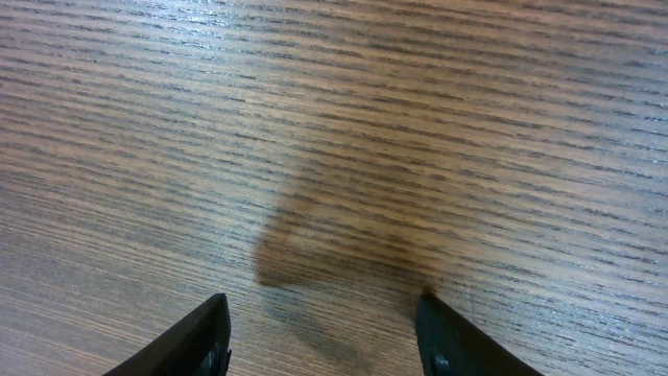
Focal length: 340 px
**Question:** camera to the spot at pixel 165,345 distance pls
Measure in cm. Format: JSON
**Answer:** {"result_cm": 6.4}

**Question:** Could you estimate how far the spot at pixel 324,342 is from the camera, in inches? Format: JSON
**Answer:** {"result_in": 4.3}

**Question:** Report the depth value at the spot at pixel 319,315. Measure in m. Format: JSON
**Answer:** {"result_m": 0.105}

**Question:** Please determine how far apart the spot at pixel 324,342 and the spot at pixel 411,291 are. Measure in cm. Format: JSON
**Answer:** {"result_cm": 3.5}

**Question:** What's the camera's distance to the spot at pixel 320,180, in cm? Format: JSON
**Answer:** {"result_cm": 8.8}

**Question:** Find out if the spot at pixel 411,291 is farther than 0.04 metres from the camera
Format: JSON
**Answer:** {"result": true}

